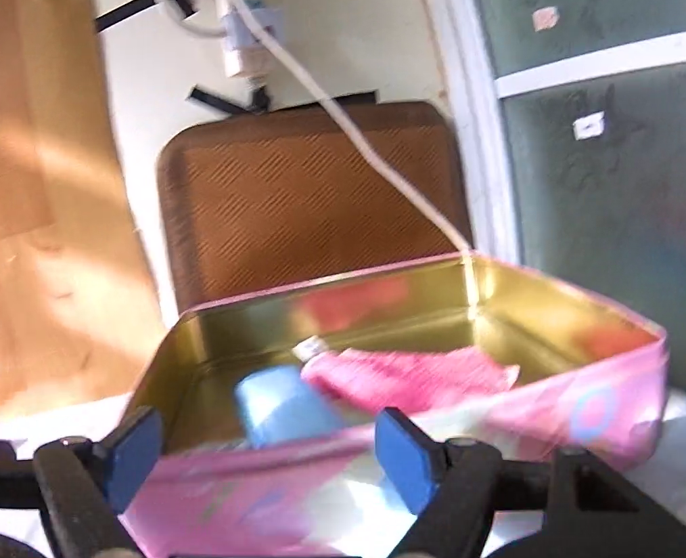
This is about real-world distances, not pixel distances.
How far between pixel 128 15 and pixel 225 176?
0.225m

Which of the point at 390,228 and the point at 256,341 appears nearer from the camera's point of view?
the point at 256,341

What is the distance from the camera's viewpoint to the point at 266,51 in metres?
0.501

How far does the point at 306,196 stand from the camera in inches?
21.65

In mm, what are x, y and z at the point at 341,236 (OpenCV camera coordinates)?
(-2, -48, 572)

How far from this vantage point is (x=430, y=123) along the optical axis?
59.7 centimetres

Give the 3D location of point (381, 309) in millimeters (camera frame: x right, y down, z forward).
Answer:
(40, 31, 516)

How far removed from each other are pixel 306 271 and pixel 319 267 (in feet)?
0.051

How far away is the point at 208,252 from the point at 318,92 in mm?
205

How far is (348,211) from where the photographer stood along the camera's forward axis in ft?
1.869

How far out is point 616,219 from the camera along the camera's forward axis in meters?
0.432

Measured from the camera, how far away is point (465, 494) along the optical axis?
7.5 cm

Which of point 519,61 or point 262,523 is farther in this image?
point 519,61

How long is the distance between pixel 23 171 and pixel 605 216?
60.4 cm

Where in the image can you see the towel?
(413, 376)

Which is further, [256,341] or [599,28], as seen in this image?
[256,341]

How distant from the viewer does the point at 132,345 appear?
1.745 ft

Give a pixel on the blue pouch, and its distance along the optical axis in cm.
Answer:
[284, 406], 29.8 cm

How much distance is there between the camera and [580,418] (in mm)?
219
